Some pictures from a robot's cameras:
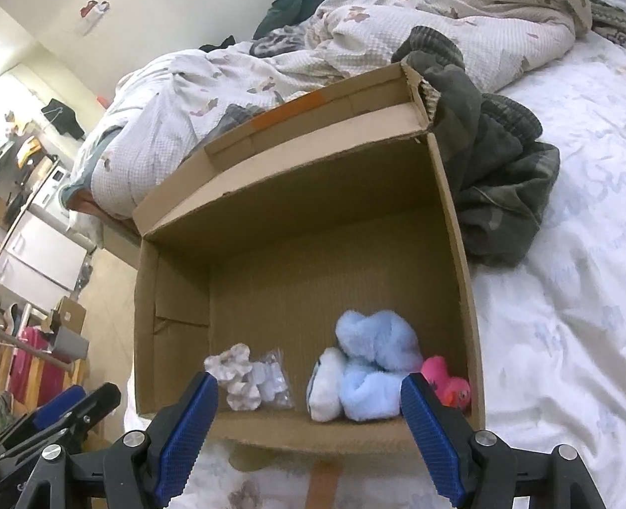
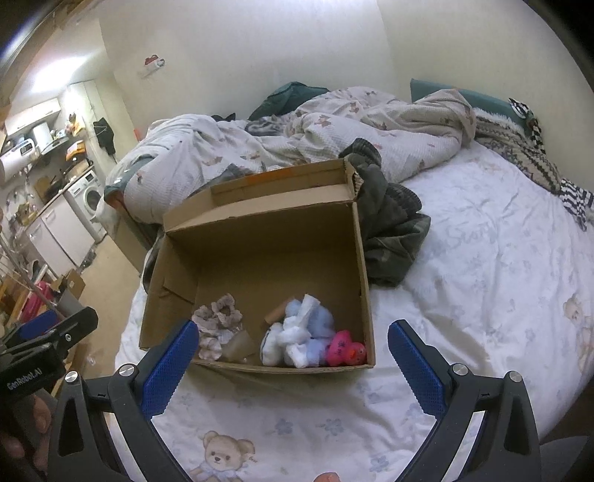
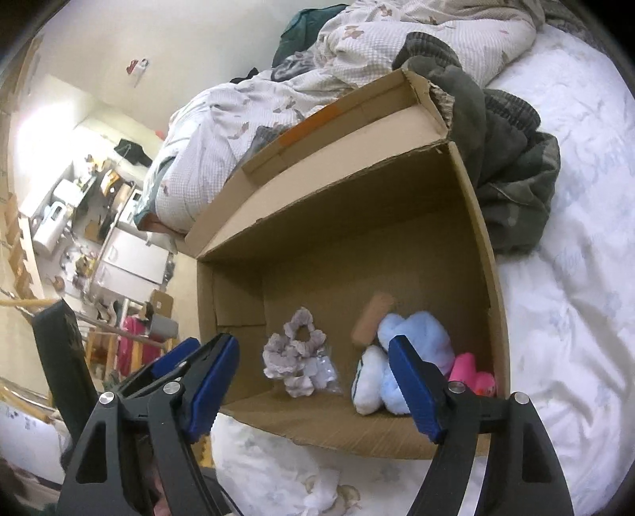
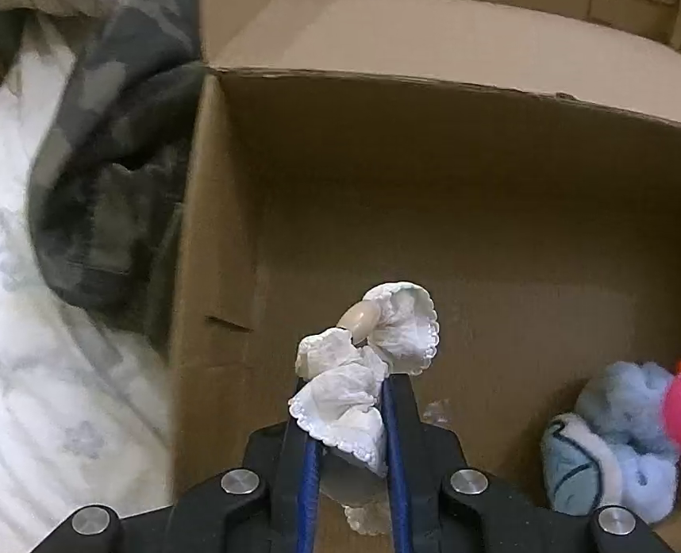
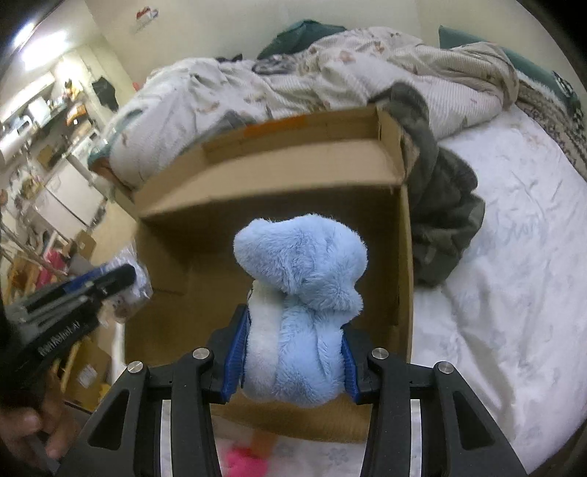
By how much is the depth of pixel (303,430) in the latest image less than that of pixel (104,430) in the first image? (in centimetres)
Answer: 91.7 cm
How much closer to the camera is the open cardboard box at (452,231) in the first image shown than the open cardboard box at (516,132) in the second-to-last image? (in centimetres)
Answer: 2.4 cm
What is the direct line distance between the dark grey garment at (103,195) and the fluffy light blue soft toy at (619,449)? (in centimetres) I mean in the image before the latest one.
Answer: 29.7 cm
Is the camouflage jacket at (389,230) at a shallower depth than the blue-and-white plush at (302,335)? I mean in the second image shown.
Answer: No
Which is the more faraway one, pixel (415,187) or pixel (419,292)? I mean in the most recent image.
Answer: Pixel (419,292)
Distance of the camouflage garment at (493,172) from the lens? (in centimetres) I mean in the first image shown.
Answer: 23.5 cm
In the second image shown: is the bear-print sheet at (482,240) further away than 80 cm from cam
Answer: No
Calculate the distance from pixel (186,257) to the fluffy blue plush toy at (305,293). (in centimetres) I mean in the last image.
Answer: 26.6 cm
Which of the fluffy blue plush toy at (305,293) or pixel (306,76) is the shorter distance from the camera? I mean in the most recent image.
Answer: The fluffy blue plush toy at (305,293)
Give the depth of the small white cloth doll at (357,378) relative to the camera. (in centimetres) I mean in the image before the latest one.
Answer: 10.7 cm
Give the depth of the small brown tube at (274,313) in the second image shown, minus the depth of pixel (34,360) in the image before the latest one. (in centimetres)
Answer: 6.0 cm
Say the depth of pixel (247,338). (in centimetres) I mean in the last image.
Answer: 9.9 cm
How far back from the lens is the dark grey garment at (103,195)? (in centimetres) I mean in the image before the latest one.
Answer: 24.1 cm
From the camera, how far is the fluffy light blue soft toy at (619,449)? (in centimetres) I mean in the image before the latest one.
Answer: 20.1 cm
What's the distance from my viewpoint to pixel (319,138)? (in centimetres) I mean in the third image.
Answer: 29.8 cm
